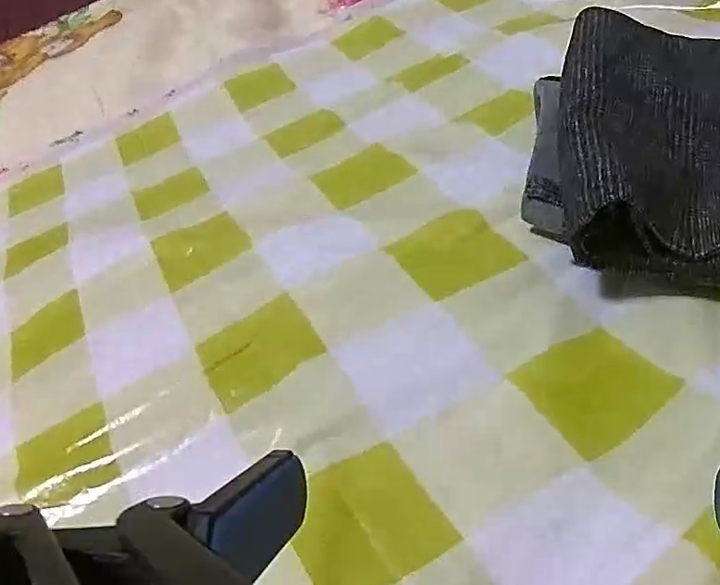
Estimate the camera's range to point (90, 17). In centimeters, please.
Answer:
Roughly 97.6 centimeters.
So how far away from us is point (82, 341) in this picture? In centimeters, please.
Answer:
About 37.3 centimeters.
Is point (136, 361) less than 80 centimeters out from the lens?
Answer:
Yes.
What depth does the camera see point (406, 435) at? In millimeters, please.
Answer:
I'd estimate 273 millimeters.
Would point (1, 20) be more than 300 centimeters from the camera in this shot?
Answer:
No.
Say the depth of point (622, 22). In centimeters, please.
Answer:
About 36.3 centimeters.
